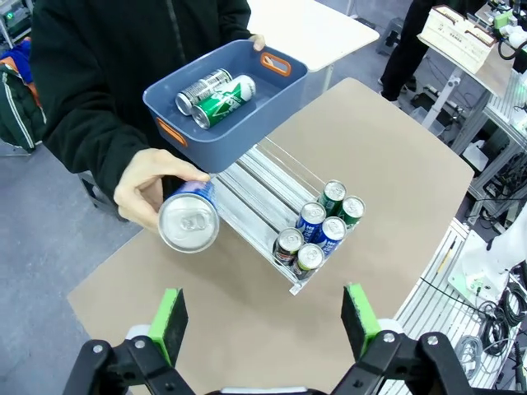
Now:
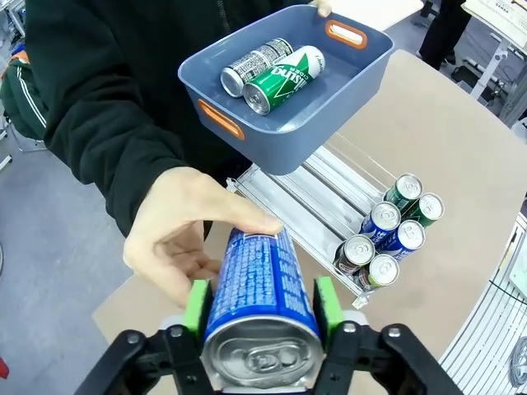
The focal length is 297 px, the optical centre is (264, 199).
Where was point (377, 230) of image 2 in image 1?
[306, 225]
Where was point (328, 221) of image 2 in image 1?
[270, 221]
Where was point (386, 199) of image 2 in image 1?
[318, 202]
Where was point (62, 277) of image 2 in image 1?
[33, 279]
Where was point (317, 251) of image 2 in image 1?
[259, 243]
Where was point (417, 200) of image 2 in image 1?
[341, 201]
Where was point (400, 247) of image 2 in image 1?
[325, 238]
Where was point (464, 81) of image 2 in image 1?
[422, 107]
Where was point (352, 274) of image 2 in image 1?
[289, 263]
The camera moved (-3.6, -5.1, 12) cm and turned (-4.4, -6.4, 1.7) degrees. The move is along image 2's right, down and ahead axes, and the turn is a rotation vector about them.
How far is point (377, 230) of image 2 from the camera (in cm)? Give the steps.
Match in image 1: (306, 225)
Lens distortion: too large to triangulate
Depth: about 47.6 cm
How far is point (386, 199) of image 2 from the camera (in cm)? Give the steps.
Match in image 1: (318, 202)
Lens distortion: too large to triangulate
Depth: about 54.4 cm
